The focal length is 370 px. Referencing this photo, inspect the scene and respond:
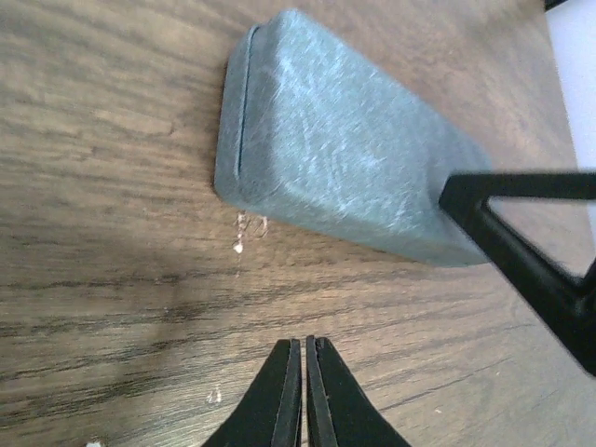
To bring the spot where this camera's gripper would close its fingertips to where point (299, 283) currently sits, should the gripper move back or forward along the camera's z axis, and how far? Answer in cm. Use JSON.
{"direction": "forward", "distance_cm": 4.7}

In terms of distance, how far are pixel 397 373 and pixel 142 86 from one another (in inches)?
6.31

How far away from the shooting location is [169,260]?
0.359 ft

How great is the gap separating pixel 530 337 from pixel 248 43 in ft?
1.03

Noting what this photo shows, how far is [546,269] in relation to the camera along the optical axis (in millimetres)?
131

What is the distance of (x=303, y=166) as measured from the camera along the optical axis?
106mm

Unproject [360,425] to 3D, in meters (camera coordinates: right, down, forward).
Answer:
(0.009, 0.029, 0.054)

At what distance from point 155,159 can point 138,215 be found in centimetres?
1.9

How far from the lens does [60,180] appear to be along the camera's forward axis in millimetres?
94

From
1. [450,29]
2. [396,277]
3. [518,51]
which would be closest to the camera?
[396,277]

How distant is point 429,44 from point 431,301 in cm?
19.1

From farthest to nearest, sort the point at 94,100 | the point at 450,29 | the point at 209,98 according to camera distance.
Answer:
the point at 450,29
the point at 209,98
the point at 94,100

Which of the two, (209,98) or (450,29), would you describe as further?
(450,29)

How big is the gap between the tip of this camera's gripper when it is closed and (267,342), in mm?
35

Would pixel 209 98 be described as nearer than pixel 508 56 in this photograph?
Yes

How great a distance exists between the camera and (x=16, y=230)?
8.6 centimetres

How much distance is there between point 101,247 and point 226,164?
43mm

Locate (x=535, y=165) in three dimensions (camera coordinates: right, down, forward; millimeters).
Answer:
(263, -69, 406)

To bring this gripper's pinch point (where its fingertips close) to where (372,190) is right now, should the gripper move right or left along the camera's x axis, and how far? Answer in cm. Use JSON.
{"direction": "right", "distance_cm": 2.4}

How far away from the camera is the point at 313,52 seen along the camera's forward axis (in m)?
0.12

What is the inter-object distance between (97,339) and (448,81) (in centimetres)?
28.8

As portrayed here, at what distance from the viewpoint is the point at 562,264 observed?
0.41 meters

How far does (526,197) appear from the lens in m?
0.12

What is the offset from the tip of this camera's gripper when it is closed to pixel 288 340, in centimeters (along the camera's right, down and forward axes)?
(-0.4, -0.7, -0.5)

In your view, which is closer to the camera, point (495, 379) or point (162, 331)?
point (162, 331)

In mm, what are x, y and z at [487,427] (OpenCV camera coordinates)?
(115, 124, 223)

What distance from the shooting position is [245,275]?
0.13 m
